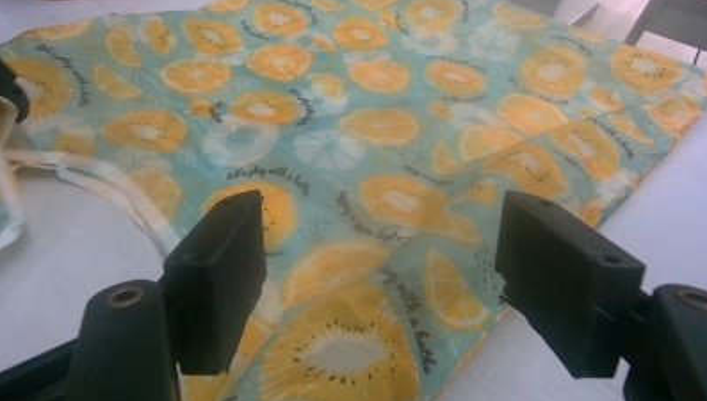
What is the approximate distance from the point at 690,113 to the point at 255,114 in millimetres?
309

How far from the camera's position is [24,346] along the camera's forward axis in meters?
0.149

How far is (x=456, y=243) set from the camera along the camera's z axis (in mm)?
147

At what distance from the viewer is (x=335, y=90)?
278mm

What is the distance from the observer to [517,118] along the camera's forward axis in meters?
0.267

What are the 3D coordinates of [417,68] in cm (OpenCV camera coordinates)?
(5.0, -10.3, 30.1)

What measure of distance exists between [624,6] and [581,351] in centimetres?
286.2

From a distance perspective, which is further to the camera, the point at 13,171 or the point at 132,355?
the point at 13,171

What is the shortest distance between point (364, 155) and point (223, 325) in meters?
0.163

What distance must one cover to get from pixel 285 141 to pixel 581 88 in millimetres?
231

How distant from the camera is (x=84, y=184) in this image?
203mm

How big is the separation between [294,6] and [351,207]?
0.240m

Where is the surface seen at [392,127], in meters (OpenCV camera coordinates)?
(0.025, -0.047, 0.249)

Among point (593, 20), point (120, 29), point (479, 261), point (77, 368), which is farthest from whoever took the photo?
point (593, 20)

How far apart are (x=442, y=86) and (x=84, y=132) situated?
0.236 meters

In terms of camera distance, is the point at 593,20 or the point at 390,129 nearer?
the point at 390,129

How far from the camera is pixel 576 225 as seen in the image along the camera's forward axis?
0.082 metres

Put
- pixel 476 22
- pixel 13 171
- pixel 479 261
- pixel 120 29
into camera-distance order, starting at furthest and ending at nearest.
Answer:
1. pixel 476 22
2. pixel 120 29
3. pixel 13 171
4. pixel 479 261

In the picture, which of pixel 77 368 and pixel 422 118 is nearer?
pixel 77 368

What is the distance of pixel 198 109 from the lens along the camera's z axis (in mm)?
249

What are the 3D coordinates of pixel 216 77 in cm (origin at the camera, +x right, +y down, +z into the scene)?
(-9.9, -8.9, 27.7)

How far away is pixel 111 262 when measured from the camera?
0.577ft

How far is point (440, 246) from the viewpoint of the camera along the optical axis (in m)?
0.145
